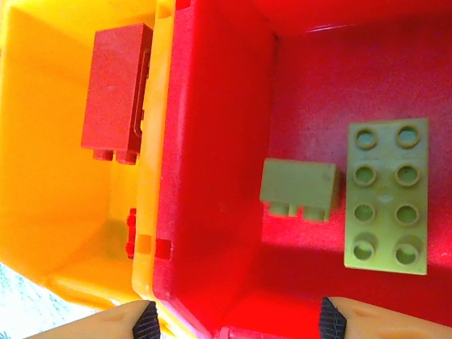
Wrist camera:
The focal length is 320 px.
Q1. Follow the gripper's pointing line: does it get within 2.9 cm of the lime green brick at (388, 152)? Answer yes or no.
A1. No.

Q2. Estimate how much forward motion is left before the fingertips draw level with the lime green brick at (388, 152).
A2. Approximately 5.6 cm.

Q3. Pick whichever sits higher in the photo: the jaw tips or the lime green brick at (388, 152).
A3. The lime green brick at (388, 152).

